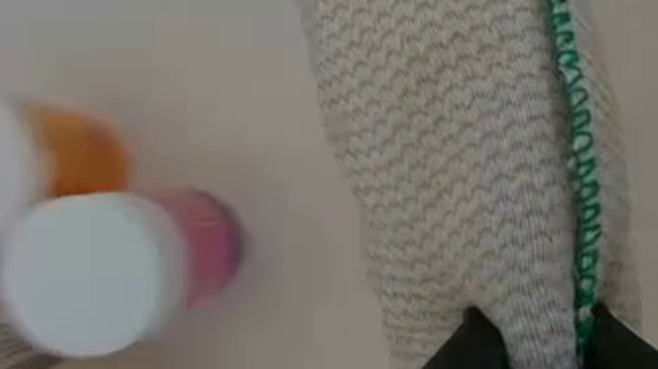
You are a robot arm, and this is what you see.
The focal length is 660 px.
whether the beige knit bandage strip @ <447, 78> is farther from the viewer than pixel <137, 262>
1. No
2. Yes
1

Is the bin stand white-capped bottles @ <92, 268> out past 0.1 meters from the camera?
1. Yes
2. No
1

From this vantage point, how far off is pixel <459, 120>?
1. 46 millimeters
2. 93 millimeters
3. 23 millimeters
2

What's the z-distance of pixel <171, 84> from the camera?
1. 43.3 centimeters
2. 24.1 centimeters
2

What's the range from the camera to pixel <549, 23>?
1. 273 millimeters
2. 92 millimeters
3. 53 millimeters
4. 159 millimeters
2

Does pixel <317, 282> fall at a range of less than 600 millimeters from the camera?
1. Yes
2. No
1

